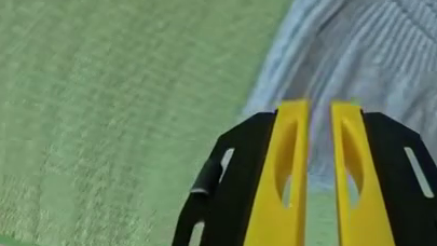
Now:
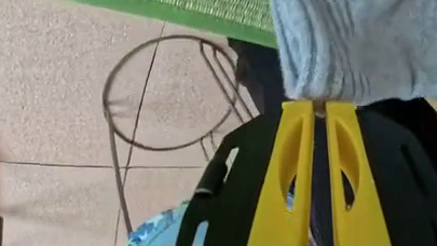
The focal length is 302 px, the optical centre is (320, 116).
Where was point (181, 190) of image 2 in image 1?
out of view
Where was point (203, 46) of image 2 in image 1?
hidden
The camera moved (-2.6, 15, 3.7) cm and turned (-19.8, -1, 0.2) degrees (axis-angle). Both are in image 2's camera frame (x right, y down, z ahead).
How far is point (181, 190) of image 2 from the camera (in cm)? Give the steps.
In image 1: out of view, so can't triangulate
Depth ≈ 112.6 cm
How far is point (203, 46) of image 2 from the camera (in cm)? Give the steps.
In image 1: hidden, so can't triangulate
Depth ≈ 79.1 cm
